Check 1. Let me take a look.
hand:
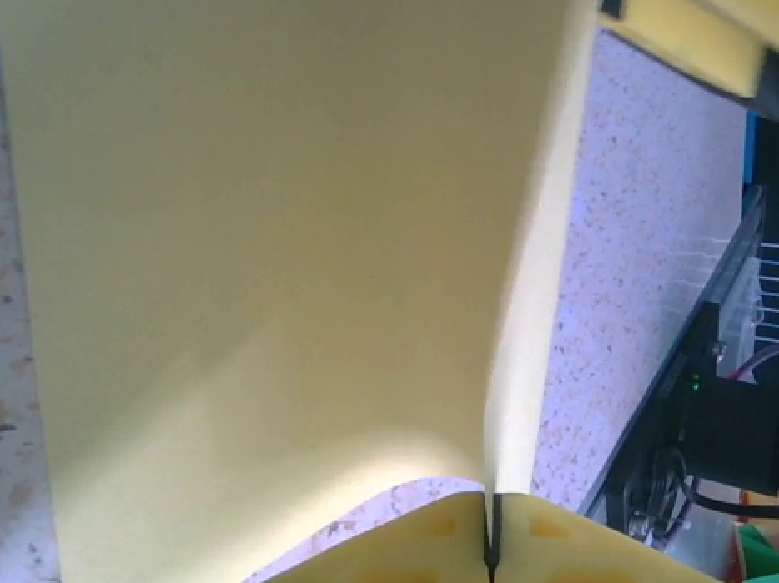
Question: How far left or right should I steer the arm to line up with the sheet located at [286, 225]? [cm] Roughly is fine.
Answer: left by 4 cm

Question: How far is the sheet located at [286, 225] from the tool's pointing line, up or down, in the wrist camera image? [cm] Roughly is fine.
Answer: up by 3 cm

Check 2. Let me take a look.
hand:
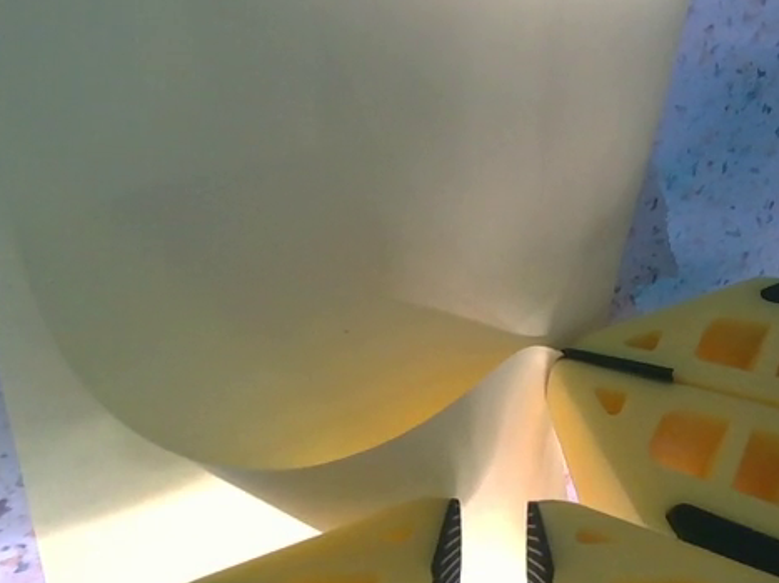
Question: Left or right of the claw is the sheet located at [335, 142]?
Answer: left

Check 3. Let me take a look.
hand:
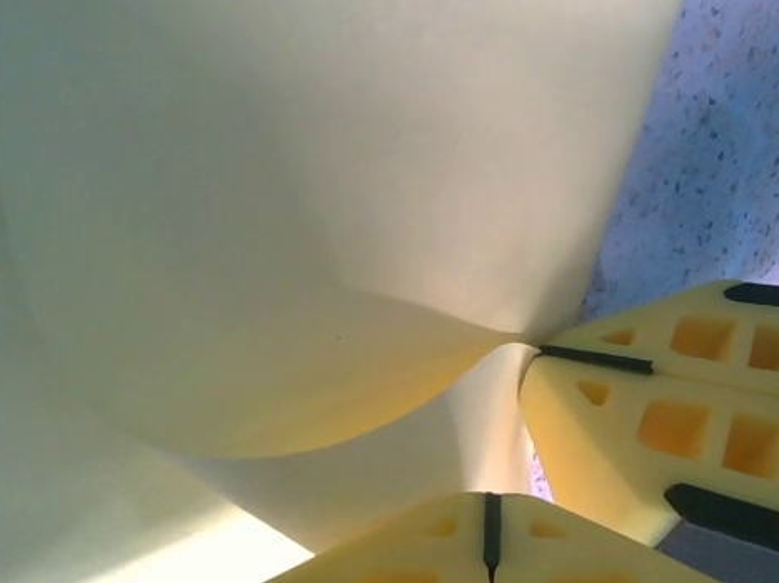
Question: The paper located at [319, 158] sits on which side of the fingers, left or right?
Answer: left

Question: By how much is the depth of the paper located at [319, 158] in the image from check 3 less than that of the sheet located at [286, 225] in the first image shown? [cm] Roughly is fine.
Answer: 4 cm

